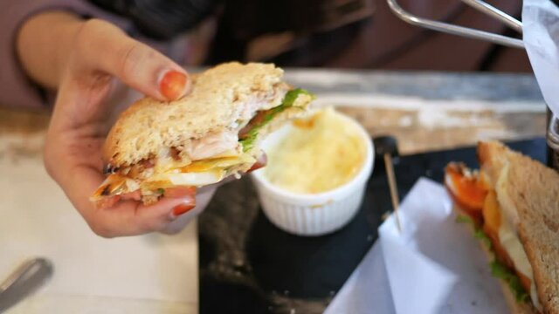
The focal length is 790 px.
Query: Do you know how wide the white ramekin is, in cm? Number only.
Result: 6.2
Query: What is the true length of the sandwich @ (196, 133), not its size in pixels, in cm? Number only.
Result: 11.0
Query: Let me know the depth of the wooden skewer stick. Use cm. Number only.
Result: 44.4
Query: Which is closer to where the photo was taken from, the sandwich @ (196, 133) or the white ramekin?
Result: sandwich
